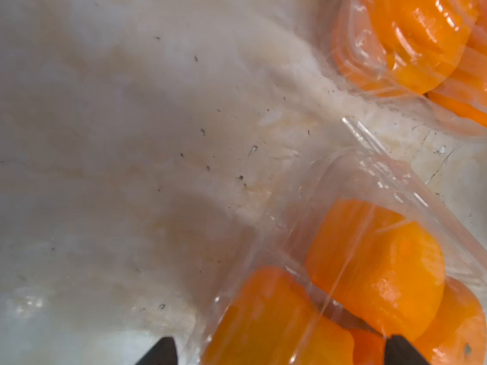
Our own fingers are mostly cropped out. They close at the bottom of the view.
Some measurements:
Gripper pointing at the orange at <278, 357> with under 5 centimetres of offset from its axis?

yes

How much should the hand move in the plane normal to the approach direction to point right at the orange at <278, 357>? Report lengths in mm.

Move 1 millimetre to the left and 25 millimetres down.

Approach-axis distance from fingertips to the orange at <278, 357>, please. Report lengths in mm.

15 millimetres ahead.

